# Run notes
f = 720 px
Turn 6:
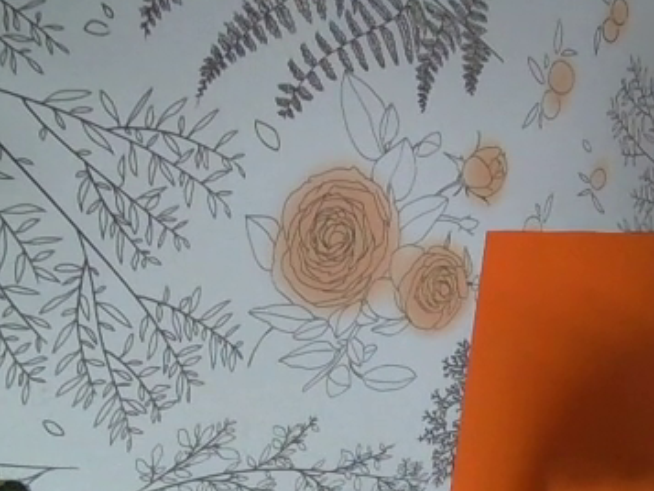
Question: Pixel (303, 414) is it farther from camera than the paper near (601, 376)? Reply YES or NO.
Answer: NO

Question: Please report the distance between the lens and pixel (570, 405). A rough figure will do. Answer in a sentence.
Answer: Pixel (570, 405) sits 27 cm from the camera.

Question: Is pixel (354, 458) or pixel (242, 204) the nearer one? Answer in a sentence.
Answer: In this photo, of pixel (354, 458) and pixel (242, 204), the one closer to the camera is pixel (242, 204).

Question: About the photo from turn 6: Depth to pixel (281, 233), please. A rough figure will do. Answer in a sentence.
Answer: The z-distance from the camera to pixel (281, 233) is 19 cm.

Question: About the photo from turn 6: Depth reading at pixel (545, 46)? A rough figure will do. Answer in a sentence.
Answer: Pixel (545, 46) sits 23 cm from the camera.

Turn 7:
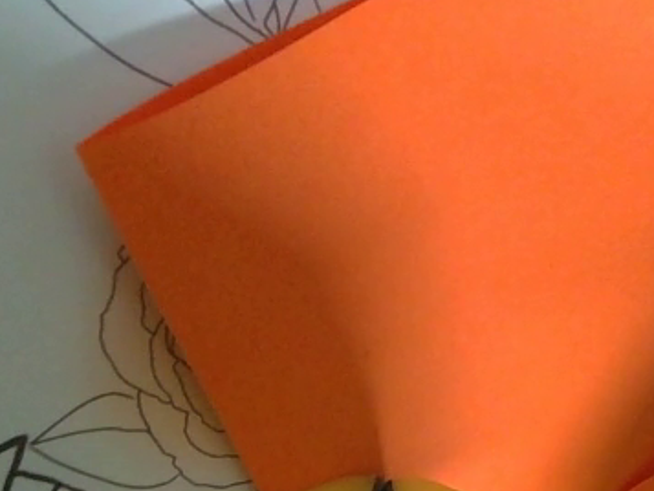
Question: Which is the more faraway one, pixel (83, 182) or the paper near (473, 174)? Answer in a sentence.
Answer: Given pixel (83, 182) and the paper near (473, 174), the farther one from the lens is the paper near (473, 174).

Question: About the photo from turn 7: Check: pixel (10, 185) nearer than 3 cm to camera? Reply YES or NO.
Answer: NO

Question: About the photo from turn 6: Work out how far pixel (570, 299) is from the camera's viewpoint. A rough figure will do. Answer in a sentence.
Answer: Pixel (570, 299) is at a depth of 26 cm.

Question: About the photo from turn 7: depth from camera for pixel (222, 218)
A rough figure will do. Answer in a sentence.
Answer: The camera is separated from pixel (222, 218) by 7 cm.

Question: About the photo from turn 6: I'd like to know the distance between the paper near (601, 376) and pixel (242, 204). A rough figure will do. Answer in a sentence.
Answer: In the real scene, the paper near (601, 376) and pixel (242, 204) are separated by 18 cm, point to point.

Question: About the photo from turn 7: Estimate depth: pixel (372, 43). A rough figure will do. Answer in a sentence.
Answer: Measured from the camera, pixel (372, 43) is 8 cm away.

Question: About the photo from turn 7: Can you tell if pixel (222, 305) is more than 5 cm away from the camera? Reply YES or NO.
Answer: YES

